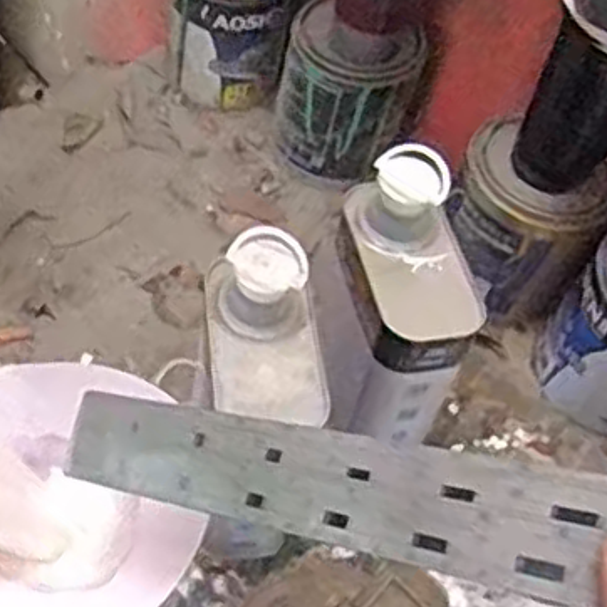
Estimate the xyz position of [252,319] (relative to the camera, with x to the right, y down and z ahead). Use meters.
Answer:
(-0.030, 0.008, 0.534)

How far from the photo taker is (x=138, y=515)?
411 millimetres

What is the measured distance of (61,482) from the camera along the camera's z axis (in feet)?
1.388

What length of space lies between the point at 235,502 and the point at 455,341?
26.5 centimetres

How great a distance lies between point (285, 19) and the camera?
79.5 cm

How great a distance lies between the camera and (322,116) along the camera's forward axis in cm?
75.8

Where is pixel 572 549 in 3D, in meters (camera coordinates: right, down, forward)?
(0.064, 0.059, 0.246)

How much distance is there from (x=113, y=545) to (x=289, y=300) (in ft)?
0.582

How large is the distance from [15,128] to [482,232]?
0.414 m

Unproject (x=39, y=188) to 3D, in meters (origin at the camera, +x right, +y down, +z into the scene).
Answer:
(-0.227, -0.098, 0.779)

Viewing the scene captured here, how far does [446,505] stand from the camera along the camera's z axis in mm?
264

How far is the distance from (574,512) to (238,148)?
62.9 cm

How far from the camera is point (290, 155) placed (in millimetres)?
807

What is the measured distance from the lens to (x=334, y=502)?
282 mm

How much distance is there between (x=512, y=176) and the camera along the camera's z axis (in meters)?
0.689

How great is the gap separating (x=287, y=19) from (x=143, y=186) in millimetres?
190

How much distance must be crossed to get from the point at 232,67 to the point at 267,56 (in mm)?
34

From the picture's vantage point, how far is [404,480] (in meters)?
0.273
